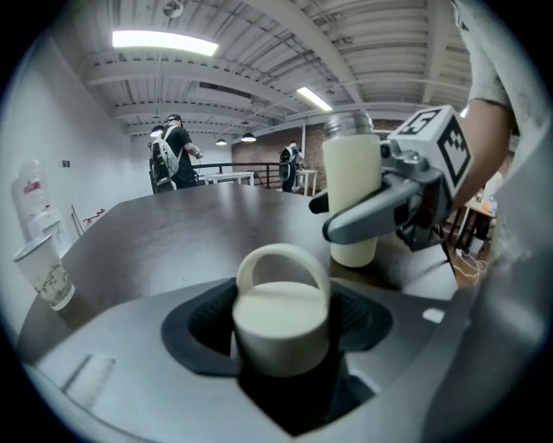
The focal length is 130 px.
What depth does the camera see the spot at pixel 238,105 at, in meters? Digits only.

2.79

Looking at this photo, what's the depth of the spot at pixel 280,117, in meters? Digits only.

3.70

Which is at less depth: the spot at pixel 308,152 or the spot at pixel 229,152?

spot at pixel 308,152

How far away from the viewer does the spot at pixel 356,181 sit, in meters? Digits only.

0.10

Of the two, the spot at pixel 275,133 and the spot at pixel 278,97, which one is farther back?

spot at pixel 275,133

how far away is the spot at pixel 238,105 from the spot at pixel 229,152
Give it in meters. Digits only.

2.70

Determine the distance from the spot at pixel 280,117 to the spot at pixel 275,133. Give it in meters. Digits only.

0.73

